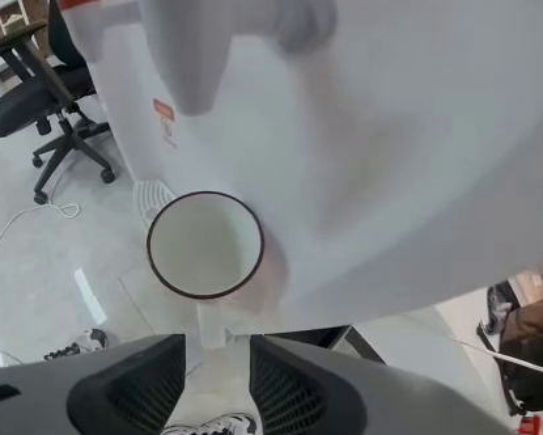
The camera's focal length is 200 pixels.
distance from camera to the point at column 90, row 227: 58.9 cm
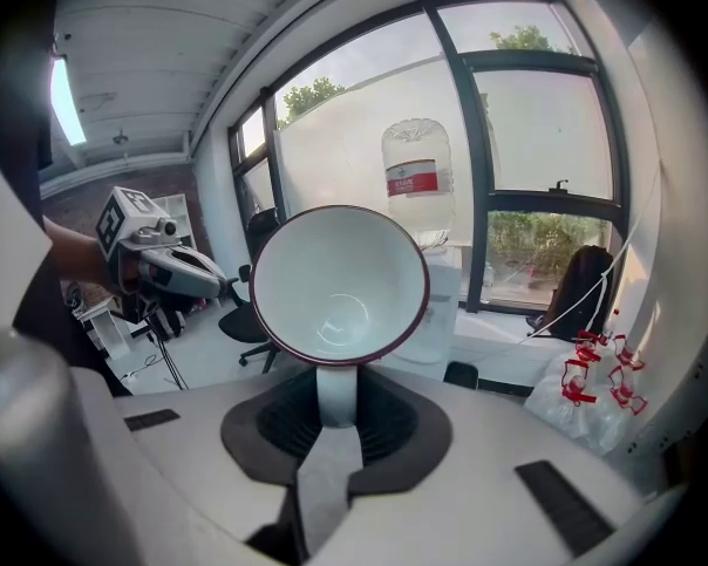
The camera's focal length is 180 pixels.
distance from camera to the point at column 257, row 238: 129.7 cm
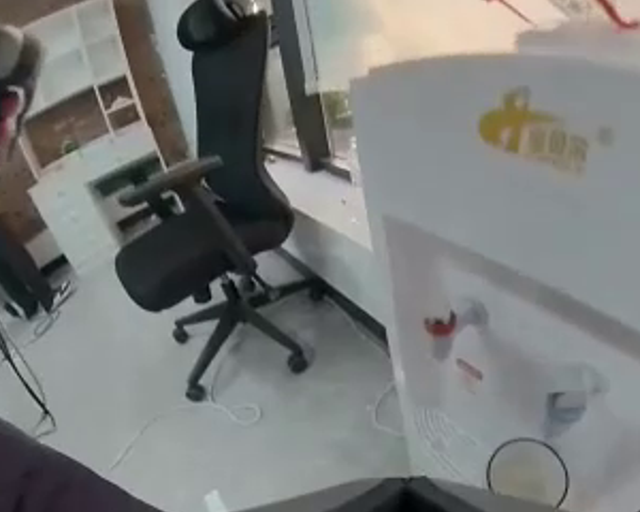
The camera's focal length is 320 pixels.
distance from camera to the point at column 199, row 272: 91.3 cm
